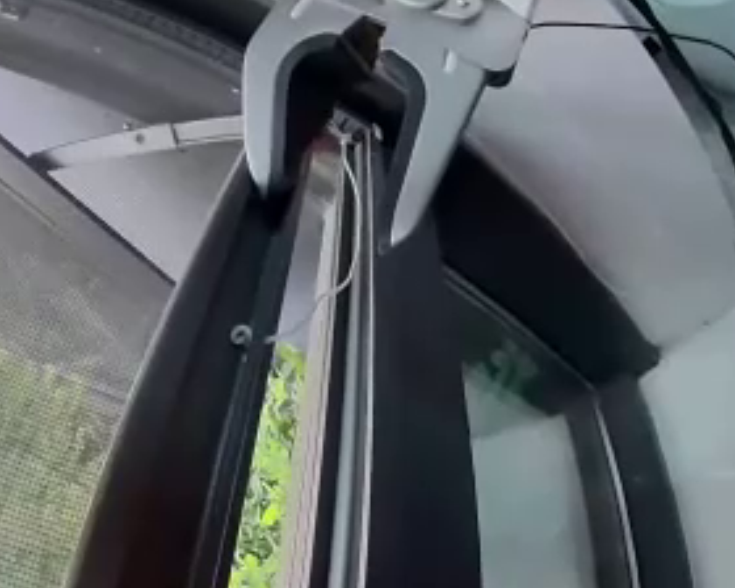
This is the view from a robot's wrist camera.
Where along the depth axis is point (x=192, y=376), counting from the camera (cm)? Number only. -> 12.9
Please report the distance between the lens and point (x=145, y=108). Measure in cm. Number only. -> 40.0
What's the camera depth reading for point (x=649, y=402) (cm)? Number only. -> 64.6
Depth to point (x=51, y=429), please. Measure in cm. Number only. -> 32.1
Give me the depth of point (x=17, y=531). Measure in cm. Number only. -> 23.7
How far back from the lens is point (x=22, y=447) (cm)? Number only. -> 28.3
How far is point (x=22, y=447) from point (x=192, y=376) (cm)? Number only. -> 34.0
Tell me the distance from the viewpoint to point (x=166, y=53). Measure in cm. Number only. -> 34.0
